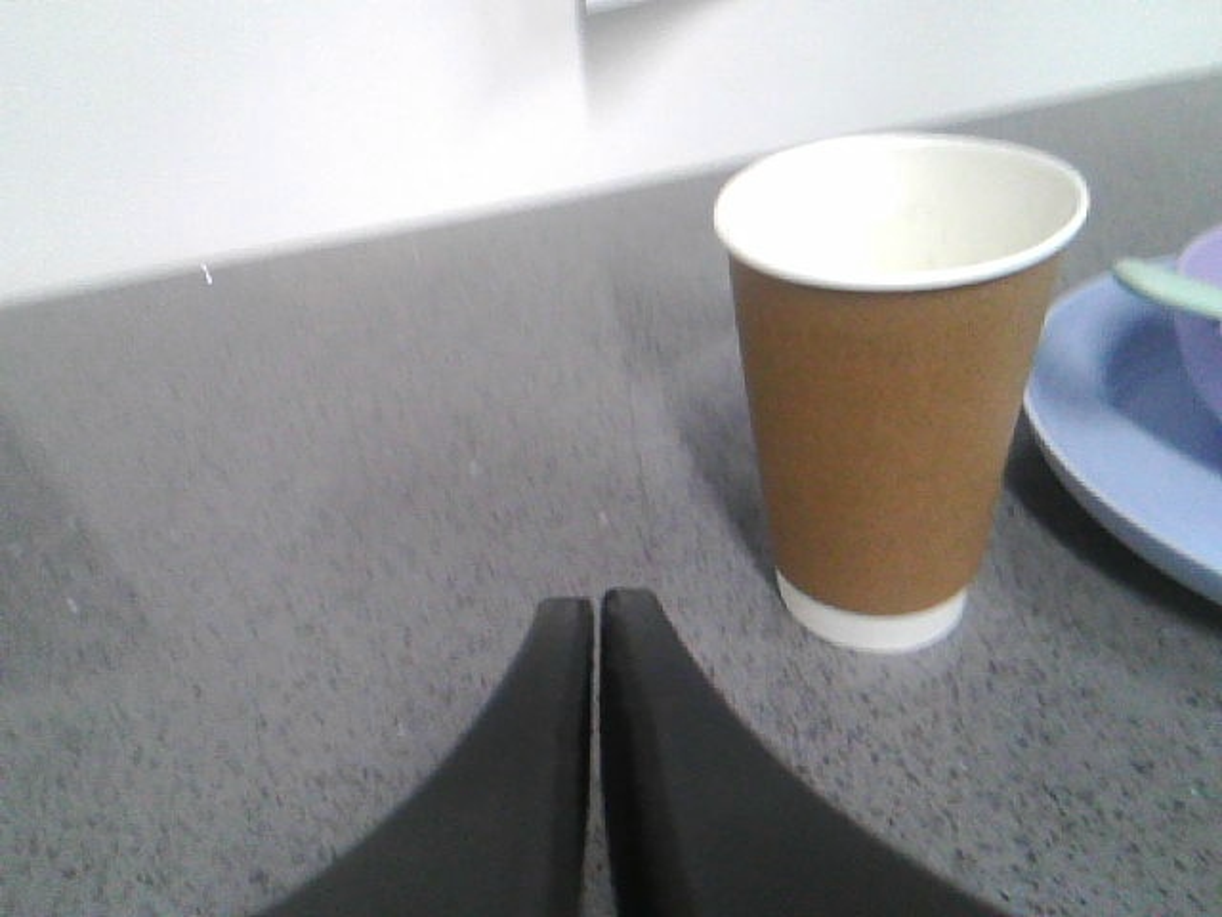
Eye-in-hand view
The longest side of the cup near (892, 392) is approximately 5.8 inches.
The cup near (892, 392) measures 2.8 inches across.
The cup near (892, 392) has a depth from the camera of 8.7 inches.
